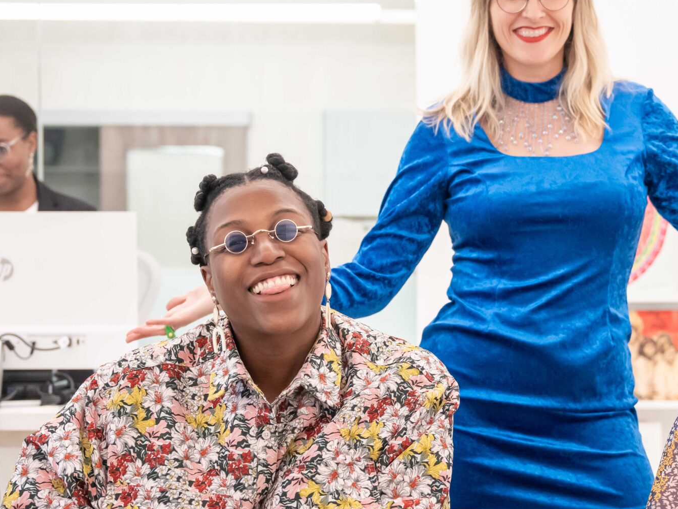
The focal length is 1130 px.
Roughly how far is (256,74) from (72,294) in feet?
7.52

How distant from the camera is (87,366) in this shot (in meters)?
2.96

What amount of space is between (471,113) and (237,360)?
698 millimetres

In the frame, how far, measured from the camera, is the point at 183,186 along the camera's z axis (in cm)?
510

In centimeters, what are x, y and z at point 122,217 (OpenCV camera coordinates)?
(-53, -9, 291)

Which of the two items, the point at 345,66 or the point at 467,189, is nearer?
the point at 467,189

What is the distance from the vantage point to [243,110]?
16.6 feet

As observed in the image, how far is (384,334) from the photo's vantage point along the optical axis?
5.96 ft

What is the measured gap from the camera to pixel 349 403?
168cm

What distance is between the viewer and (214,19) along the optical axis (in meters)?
5.08

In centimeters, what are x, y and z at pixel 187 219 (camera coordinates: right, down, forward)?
(-64, -15, 506)

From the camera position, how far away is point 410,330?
15.5ft

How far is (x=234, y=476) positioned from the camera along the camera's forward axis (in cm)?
164

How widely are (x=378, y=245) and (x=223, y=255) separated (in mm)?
566

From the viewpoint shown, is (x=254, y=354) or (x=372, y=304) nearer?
(x=254, y=354)

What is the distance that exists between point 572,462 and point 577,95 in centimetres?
67

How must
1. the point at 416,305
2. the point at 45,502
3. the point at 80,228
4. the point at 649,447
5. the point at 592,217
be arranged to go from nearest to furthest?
the point at 45,502, the point at 592,217, the point at 80,228, the point at 649,447, the point at 416,305

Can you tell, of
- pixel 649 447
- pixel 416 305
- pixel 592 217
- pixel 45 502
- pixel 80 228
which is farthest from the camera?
pixel 416 305

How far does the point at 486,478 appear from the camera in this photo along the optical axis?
78.6 inches

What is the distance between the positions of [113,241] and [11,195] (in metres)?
0.97

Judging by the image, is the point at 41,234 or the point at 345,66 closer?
the point at 41,234

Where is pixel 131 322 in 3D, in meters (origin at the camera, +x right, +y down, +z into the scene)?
(-0.52, 0.18, 2.99)

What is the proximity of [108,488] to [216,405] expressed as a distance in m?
0.19
